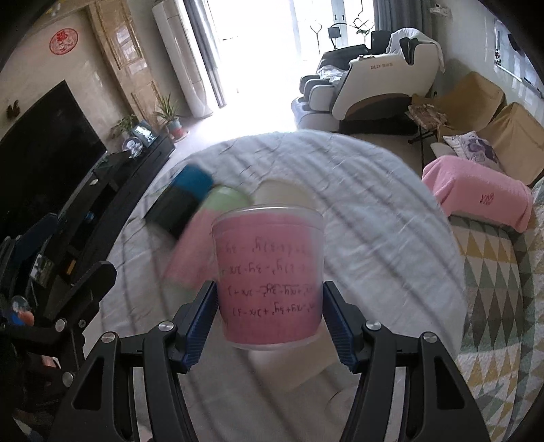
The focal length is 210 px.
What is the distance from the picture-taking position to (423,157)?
116.5 centimetres

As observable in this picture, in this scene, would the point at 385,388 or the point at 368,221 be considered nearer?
the point at 385,388

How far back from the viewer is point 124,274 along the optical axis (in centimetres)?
26.2

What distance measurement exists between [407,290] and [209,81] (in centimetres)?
273.7

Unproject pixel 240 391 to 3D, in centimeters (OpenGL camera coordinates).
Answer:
(-2.7, -15.6, -16.1)

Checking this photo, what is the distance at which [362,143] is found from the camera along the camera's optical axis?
1.098ft

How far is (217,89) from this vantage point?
6.991 ft

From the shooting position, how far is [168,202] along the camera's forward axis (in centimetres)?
24.9

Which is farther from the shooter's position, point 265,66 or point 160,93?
point 265,66

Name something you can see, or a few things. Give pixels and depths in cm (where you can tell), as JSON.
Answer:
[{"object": "pink translucent cup", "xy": [268, 282], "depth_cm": 9.1}, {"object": "pink blanket", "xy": [476, 190]}]

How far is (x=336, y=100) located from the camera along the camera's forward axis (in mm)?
1233

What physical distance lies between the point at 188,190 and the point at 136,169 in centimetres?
157.5

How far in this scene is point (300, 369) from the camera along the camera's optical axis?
0.133 metres

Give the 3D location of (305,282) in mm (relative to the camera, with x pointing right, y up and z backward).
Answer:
(17, -23, -93)

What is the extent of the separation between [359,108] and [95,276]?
1.697 m

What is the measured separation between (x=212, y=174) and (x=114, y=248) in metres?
0.224

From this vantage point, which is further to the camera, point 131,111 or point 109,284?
point 131,111

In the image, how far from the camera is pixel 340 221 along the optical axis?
254 millimetres
